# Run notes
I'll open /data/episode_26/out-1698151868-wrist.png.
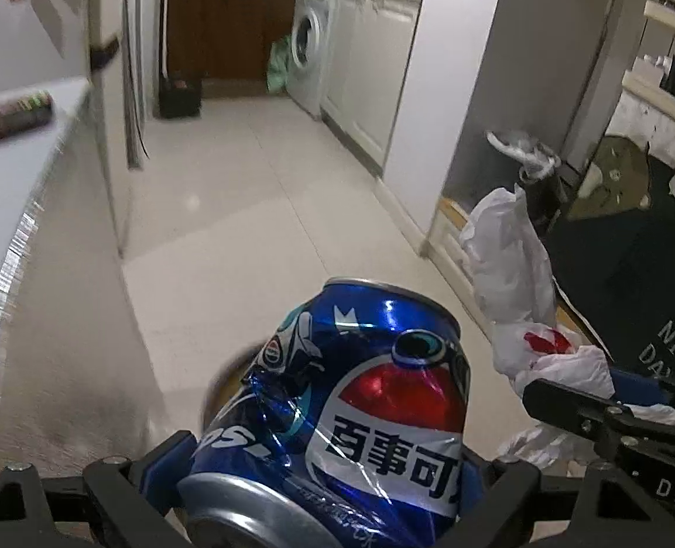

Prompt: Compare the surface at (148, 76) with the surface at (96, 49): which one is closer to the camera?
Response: the surface at (96, 49)

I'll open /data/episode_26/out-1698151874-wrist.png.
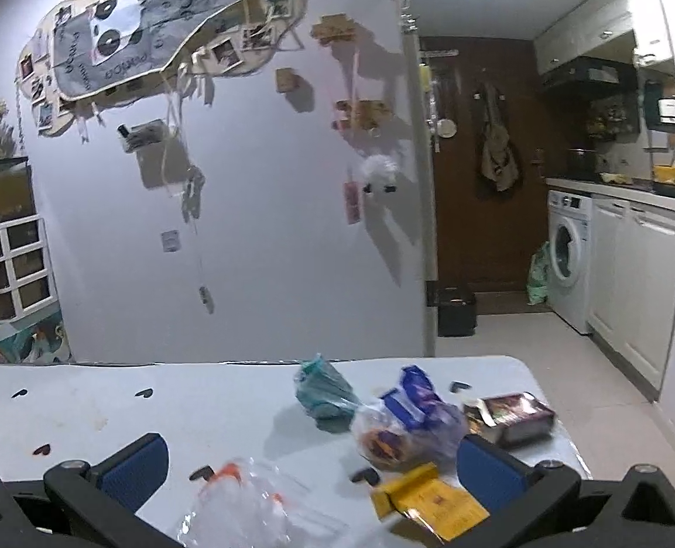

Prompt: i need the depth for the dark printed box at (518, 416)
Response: 0.39 metres

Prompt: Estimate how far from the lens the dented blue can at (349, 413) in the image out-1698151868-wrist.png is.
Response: 0.11 metres

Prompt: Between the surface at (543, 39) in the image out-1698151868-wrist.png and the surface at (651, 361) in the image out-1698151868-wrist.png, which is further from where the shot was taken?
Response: the surface at (543, 39) in the image out-1698151868-wrist.png

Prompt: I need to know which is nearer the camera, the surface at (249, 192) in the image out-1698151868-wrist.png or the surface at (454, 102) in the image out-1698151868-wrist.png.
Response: the surface at (454, 102) in the image out-1698151868-wrist.png

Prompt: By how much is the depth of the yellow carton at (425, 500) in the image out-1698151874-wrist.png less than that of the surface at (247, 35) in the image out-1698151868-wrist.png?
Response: 2.52 metres

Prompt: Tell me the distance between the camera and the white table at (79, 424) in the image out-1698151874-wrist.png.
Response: 0.49 metres

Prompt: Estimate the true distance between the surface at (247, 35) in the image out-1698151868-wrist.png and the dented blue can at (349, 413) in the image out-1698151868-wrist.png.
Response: 3.31 metres

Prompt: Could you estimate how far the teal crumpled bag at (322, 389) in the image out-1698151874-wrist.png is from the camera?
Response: 0.45 metres

